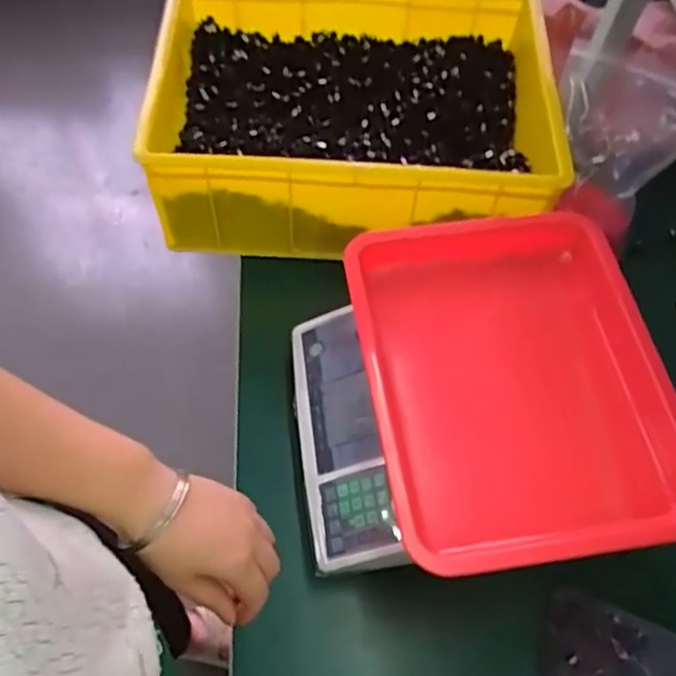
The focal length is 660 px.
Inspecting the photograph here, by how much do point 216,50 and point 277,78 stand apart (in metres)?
0.091

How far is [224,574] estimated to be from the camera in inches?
17.50

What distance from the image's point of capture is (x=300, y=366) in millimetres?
716

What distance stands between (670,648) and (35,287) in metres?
1.999

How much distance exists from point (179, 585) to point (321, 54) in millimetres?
740

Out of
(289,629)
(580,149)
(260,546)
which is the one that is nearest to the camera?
(260,546)

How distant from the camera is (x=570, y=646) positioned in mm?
596

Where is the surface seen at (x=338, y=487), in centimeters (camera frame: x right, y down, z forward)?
(0.0, 14.3, 62.5)

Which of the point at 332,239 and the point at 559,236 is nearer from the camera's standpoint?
the point at 559,236

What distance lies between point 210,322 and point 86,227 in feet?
1.483

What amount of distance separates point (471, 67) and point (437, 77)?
48 mm

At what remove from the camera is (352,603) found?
2.170 ft

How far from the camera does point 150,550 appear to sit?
434 mm

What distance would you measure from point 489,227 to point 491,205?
8.7cm

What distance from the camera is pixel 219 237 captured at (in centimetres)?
81.4

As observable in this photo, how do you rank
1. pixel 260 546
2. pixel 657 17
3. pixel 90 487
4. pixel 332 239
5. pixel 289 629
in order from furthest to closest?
pixel 657 17 > pixel 332 239 > pixel 289 629 > pixel 260 546 > pixel 90 487

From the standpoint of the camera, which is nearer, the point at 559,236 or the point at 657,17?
the point at 559,236

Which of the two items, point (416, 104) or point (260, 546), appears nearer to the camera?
point (260, 546)

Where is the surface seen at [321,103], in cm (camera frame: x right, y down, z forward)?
(-2.3, -32.1, 91.1)

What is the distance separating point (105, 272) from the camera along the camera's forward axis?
6.569ft

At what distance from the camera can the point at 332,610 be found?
65.9 cm

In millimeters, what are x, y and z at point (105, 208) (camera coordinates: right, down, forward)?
(-667, -372, 1891)

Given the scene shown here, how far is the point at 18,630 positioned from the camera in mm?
249
